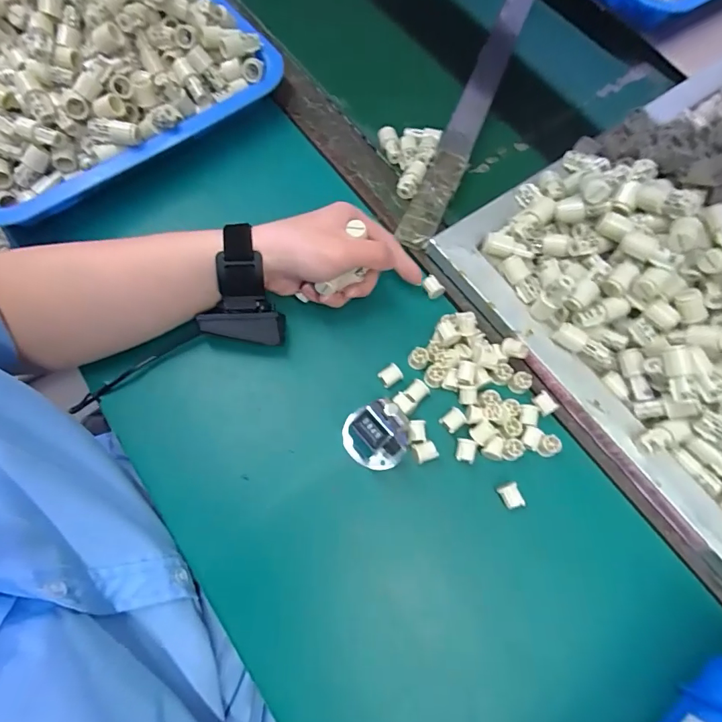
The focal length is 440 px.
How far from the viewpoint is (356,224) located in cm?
35.1

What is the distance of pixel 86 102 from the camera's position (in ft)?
1.331

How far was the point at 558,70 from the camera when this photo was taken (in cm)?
57.9

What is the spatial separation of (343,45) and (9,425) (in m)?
0.649

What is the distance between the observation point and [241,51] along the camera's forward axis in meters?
0.455

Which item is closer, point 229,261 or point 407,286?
point 229,261

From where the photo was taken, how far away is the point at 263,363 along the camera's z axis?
0.400 m

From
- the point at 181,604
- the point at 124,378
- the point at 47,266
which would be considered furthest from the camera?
the point at 124,378

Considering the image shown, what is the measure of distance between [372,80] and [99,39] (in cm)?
38.4

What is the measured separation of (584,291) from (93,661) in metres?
0.395

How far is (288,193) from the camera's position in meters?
0.519

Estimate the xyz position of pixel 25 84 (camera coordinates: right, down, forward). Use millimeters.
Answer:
(-298, -246, 396)

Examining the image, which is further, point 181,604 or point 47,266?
point 47,266

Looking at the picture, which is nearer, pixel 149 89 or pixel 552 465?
pixel 552 465

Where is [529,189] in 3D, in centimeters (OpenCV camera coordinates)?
(15.8, -16.1, 41.8)

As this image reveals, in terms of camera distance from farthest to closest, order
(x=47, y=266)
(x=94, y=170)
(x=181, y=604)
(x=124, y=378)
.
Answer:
(x=94, y=170) → (x=124, y=378) → (x=47, y=266) → (x=181, y=604)

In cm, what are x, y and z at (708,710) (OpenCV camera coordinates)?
(22.1, 22.2, 28.3)

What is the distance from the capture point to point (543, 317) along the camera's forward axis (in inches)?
15.07

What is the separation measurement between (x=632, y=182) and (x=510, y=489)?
10.69 inches

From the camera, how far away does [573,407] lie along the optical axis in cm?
37.1

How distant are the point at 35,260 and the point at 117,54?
22.5cm

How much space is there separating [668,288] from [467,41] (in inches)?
22.69

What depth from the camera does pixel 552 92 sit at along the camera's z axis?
529 mm
